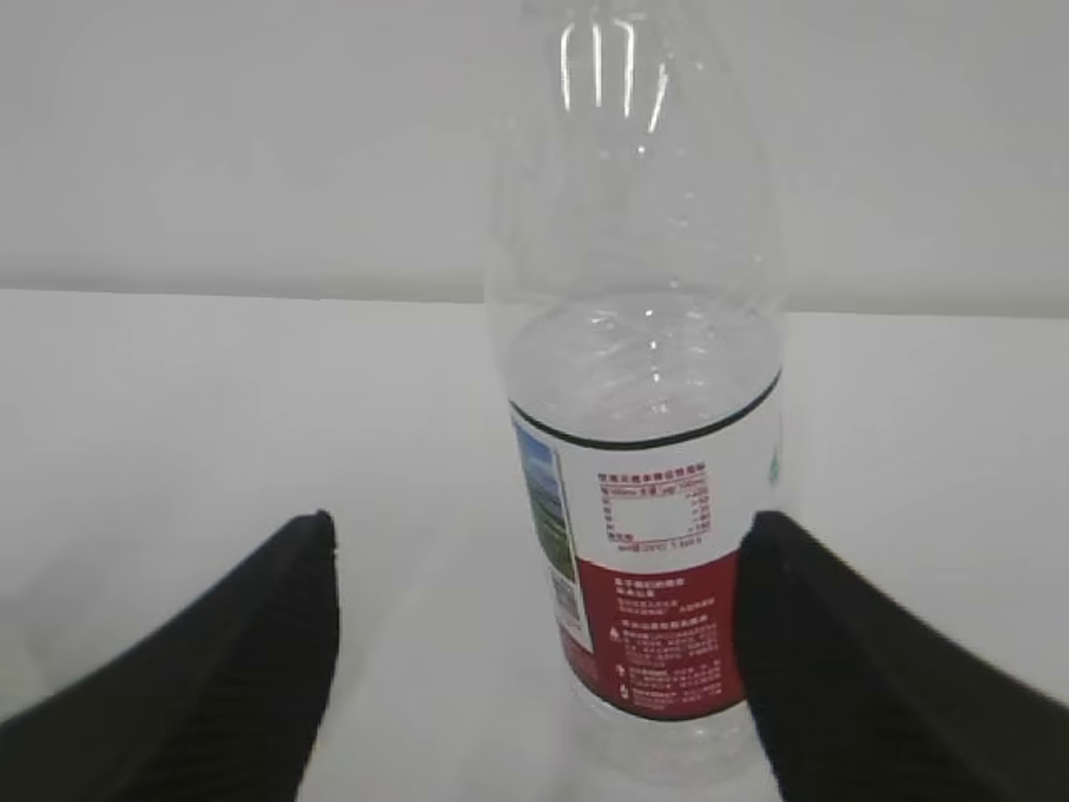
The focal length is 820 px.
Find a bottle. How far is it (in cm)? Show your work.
Pixel: (655, 475)
Endpoints: (507, 391), (776, 389)
Span in the image = sqrt((776 - 507)**2 + (391 - 389)**2) = 269 px
True span ~ 5.7 cm
Depth = focal length * true span / span in the image = 820 * 5.7 / 269 = 17.4 cm
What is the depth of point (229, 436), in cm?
40.9
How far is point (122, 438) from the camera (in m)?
0.424
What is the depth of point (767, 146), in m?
0.388
